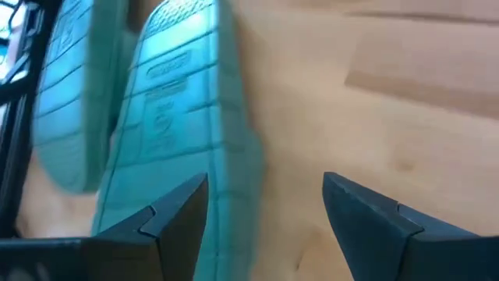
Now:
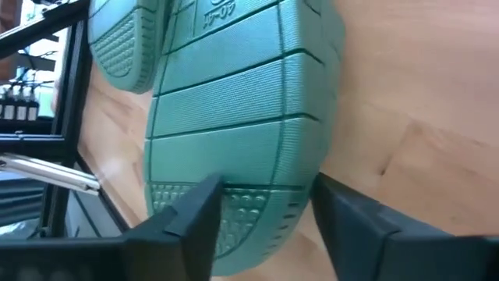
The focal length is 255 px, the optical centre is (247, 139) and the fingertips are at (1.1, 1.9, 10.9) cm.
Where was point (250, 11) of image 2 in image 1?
[187, 151]
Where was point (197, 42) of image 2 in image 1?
[141, 165]
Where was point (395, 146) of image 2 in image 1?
[305, 243]
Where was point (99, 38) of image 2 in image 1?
[45, 142]
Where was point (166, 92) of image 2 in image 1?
[112, 203]
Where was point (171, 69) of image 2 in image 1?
[116, 183]
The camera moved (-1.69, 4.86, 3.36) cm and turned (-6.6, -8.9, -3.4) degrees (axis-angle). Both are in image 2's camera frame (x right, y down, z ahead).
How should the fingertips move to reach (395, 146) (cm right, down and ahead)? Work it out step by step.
Same point in image 1: (305, 243)
Lens distortion: small
With the camera's turn undone = (305, 243) rotated by (6.6, 8.9, 3.4) degrees = (340, 218)
Parallax in y = 218 - 146 = 72 px
Pixels from centre = 218 - 139 = 79 px
Depth = (focal length * move down - pixels from centre * move ahead) / parallax = (255 * 4.86 - 79 * 3.36) / 72 = (1239.3 - 265.44) / 72 = 973.86 / 72 = 13.5 cm
Right of the camera = (x - centre x) * depth / focal length = (395 - 247) * 13.5 / 255 = 7.8 cm
Down from the camera = (y - centre y) * depth / focal length = (146 - 139) * 13.5 / 255 = 0.4 cm
Offset = (right, down, depth) - fingertips = (7.8, 0.4, 13.5) - (1.1, 1.9, 10.9) = (6.7, -1.5, 2.6) cm
Between the fingers? no
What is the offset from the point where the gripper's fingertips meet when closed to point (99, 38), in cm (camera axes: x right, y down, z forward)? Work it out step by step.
Same point in image 1: (45, 142)
Lens distortion: small
With the camera's turn undone = (45, 142) rotated by (6.6, 8.9, 3.4) degrees = (103, 104)
Parallax in y = 104 - 38 = 66 px
Pixels from centre = 104 - 139 = -35 px
Depth = (focal length * move down - pixels from centre * move ahead) / parallax = (255 * 4.86 - (-35) * 3.36) / 66 = (1239.3 - (-117.6)) / 66 = 1356.9 / 66 = 20.6 cm
Right of the camera ≈ -12.1 cm
Down from the camera ≈ -8.3 cm
Offset = (right, down, depth) - fingertips = (-12.1, -8.3, 20.6) - (1.1, 1.9, 10.9) = (-13.2, -10.2, 9.7) cm
Between the fingers? no
